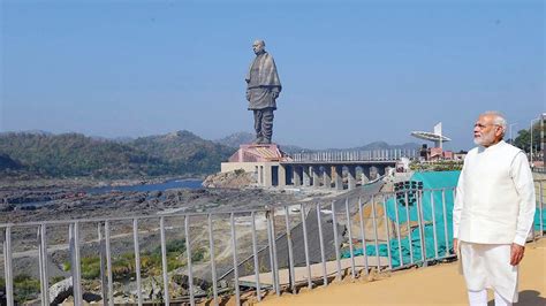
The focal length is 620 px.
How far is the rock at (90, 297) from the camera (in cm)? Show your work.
Edge pixels: (82, 296), (102, 298)
True size ≈ 18.7 cm
Size in the image = √((102 - 82)² + (298 - 296)²) = 20 px
Distance = focal length · true size / size in the image = 620 · 18.7 / 20 = 579.7 cm
